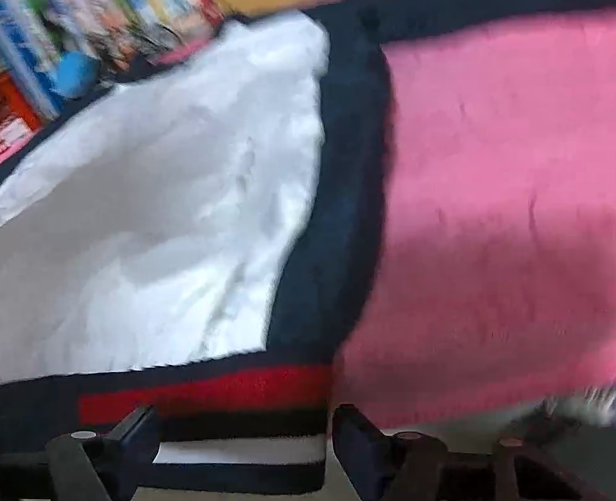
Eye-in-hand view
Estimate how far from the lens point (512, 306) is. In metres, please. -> about 0.142 metres
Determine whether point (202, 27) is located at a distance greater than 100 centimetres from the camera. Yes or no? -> no
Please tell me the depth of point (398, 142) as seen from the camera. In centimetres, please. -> about 23.2 centimetres
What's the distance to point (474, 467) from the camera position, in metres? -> about 0.078 metres
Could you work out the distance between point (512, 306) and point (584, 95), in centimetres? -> about 14.4 centimetres
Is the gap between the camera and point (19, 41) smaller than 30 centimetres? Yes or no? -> no
